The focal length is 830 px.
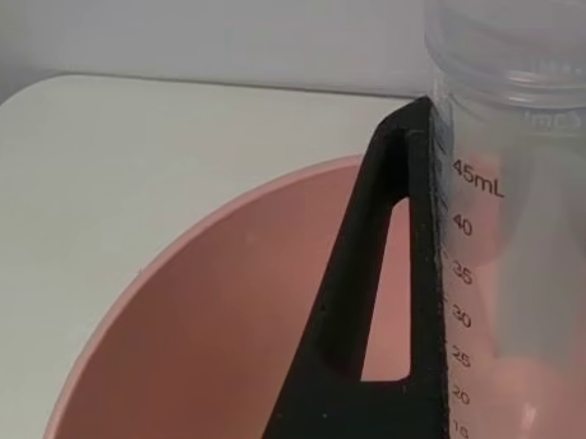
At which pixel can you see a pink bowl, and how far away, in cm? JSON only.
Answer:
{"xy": [187, 391], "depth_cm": 21.7}

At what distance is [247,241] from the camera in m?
0.21

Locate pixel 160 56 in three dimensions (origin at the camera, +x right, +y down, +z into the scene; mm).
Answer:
(-45, -57, 300)

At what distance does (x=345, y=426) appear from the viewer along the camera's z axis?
0.256ft

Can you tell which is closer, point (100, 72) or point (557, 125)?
point (557, 125)

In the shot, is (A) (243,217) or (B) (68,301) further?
(B) (68,301)

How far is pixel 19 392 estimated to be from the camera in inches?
10.92

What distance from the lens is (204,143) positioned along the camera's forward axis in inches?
11.87

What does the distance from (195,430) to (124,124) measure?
0.13m

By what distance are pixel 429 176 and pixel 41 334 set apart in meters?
0.20

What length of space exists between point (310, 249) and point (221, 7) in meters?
0.09

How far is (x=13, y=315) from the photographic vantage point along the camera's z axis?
289 mm

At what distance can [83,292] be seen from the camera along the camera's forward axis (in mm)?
287

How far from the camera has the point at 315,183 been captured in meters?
0.20

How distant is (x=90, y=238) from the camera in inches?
11.60

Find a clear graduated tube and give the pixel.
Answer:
[547, 212]

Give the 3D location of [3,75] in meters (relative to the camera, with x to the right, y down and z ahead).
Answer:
(-0.107, -0.055, 0.335)

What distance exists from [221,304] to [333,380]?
0.14m
